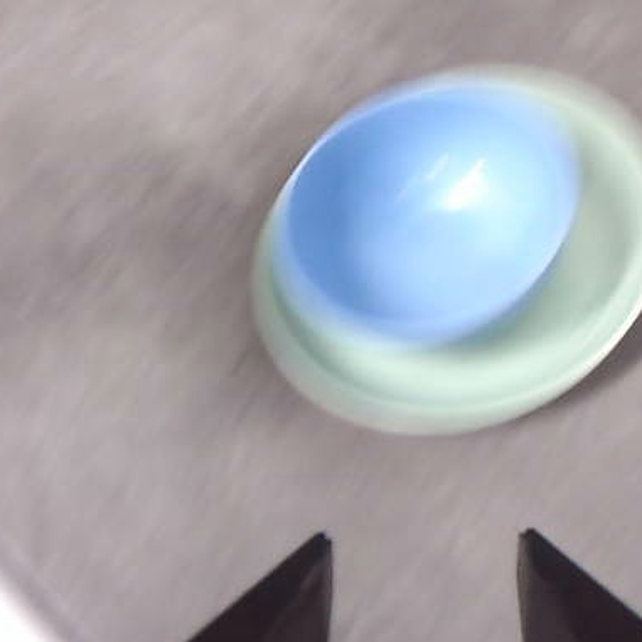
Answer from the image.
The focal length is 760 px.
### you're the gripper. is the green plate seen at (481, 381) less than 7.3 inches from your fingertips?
No.

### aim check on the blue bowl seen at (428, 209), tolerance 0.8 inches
Yes.

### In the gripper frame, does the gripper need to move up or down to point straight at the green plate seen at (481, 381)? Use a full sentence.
In the end effector's frame, pointing straight at the green plate seen at (481, 381) requires the gripper to move down.

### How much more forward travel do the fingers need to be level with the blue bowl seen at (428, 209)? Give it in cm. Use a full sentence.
For the fingertips to be even with the blue bowl seen at (428, 209), the arm must advance 29.9 centimeters.

